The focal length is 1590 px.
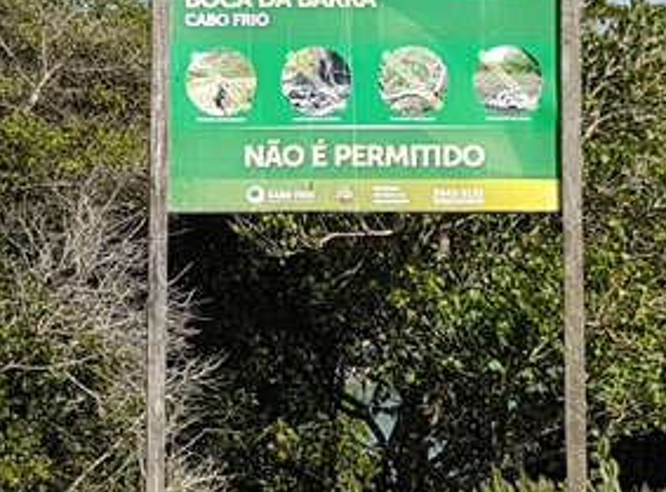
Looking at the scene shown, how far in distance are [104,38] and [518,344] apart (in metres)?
6.85

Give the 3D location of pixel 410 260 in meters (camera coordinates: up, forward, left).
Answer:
(-0.13, 14.60, -0.72)

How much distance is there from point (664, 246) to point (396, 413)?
319cm

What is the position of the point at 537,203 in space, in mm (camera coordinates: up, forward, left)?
(241, 8953, -1162)

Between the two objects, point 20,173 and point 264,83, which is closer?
point 264,83

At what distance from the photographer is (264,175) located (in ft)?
30.1

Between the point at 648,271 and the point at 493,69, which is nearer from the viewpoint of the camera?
the point at 493,69

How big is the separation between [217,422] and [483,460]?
2.70 meters

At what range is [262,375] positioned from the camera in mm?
16724

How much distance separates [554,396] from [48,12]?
24.6 feet

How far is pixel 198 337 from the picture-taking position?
17208 mm

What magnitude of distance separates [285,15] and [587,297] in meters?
5.37

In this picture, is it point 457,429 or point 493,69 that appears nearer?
point 493,69

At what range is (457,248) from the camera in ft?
48.0

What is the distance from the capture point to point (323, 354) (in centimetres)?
1678

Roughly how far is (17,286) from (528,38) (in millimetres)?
5986

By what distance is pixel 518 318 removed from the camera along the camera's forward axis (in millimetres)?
13306

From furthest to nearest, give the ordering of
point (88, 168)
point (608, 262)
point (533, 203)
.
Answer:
point (88, 168)
point (608, 262)
point (533, 203)

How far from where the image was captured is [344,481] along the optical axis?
15.7 meters

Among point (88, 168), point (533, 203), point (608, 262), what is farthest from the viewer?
point (88, 168)

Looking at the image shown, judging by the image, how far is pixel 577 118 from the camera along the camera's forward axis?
900 centimetres

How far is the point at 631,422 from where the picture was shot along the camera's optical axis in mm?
14912

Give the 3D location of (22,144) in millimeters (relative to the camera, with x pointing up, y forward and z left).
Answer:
(1043, 16573, 3184)
